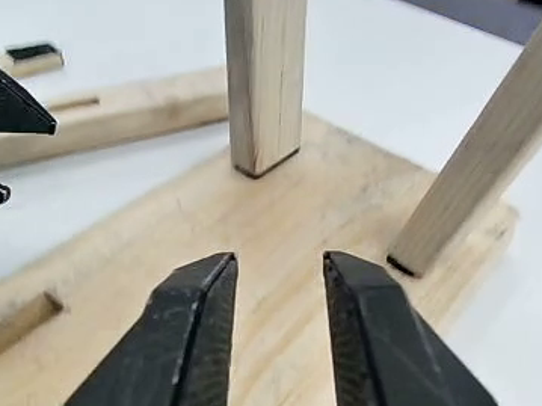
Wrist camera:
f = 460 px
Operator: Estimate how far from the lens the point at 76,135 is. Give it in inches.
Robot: 10.8 in.
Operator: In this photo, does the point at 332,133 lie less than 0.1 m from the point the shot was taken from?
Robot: No.
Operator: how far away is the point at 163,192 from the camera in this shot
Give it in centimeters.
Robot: 21.4 cm.
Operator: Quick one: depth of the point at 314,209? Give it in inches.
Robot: 8.2 in.
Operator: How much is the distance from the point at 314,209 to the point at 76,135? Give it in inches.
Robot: 6.1 in.
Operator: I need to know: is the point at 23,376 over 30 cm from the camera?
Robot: No.
